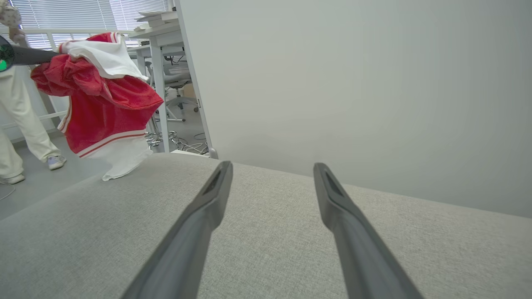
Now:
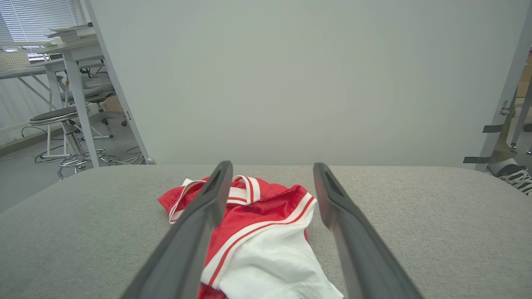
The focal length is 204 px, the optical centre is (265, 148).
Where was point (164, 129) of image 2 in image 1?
[230, 121]
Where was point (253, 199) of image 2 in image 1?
hidden
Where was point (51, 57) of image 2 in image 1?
[142, 43]
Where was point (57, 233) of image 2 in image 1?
[105, 228]
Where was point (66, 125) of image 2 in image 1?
hidden
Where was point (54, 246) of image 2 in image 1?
[96, 246]
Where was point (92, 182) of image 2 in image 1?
[153, 169]
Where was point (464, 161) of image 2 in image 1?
out of view
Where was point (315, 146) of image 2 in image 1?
[416, 168]
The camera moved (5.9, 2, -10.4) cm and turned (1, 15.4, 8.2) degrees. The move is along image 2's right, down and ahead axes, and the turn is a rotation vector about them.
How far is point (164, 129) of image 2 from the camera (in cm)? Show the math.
Same point in image 1: (230, 121)
Lens distortion: small
Corrected for the turn = (230, 121) rotated by (-1, -15.4, -8.2) degrees = (166, 132)
Disparity in y = 132 - 129 = 3 px, too small to triangulate
Depth by eye ≈ 80.6 cm
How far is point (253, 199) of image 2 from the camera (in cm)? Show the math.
Same point in image 1: hidden, so can't triangulate
Depth by eye ≈ 24.5 cm
